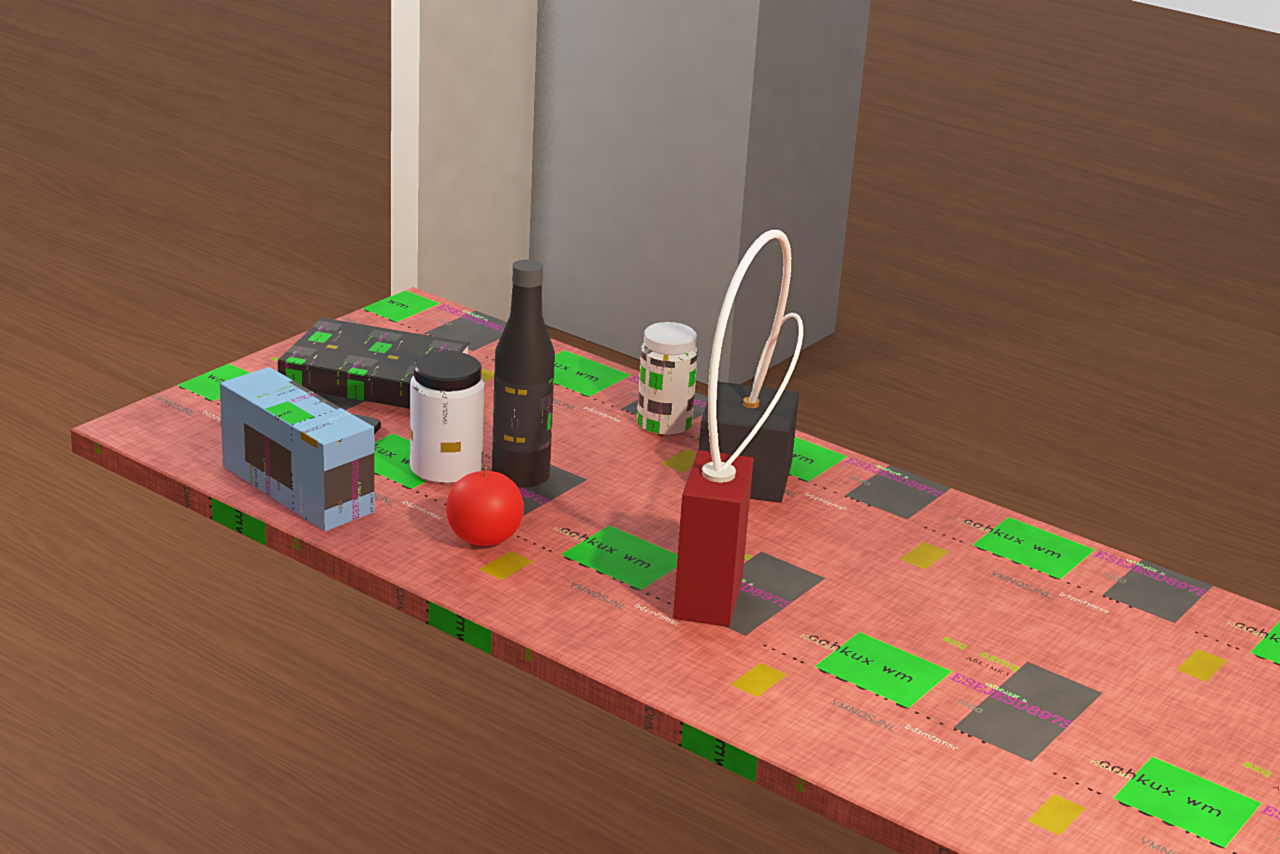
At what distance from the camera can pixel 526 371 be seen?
6.714 feet

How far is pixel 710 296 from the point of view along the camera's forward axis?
12.124 ft

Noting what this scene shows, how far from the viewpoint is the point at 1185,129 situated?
5.271m

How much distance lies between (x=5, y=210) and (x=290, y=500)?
2562 mm

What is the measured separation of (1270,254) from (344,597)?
2.407 m

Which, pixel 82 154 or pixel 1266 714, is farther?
pixel 82 154

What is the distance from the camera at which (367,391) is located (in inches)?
88.74

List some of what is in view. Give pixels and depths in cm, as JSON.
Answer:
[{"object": "bottle", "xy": [524, 384], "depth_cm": 205.3}, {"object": "book", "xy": [360, 360], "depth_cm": 227.8}]

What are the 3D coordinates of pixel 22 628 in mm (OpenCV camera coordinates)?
(-875, 285, 2940)

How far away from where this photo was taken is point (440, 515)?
6.710 feet

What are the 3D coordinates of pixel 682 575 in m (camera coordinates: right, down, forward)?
(0.038, 0.134, 1.875)

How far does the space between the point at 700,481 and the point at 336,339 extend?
0.627 metres

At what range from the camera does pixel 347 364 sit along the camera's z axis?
226.7 cm

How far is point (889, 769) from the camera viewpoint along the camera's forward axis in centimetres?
171.0

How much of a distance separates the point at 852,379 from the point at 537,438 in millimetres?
1818

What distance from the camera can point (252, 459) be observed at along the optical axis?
2062 mm

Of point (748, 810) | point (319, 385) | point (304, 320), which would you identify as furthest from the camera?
point (304, 320)

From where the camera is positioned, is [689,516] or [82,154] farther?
[82,154]
